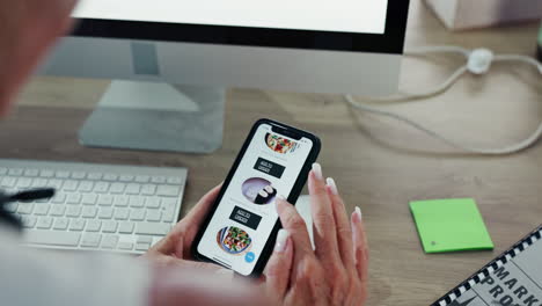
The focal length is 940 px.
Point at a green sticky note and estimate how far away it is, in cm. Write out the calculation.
Pixel: (451, 225)
Edges: (412, 215), (490, 238)
Size in pixels = √((490 − 412)² + (238 − 215)²) = 81 px
Physical size ≈ 8.0 cm
Distance from the camera = focal length × physical size ÷ size in pixels = 940 × 8.0 ÷ 81 = 92.8 cm
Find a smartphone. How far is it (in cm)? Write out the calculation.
Pixel: (256, 197)
Edges: (220, 264), (293, 128)
Size in pixels = √((293 − 220)² + (264 − 128)²) = 154 px
Physical size ≈ 14.7 cm
Distance from the camera = focal length × physical size ÷ size in pixels = 940 × 14.7 ÷ 154 = 89.7 cm
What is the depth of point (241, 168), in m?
0.910
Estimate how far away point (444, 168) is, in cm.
99.4
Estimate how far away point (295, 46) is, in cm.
94.0
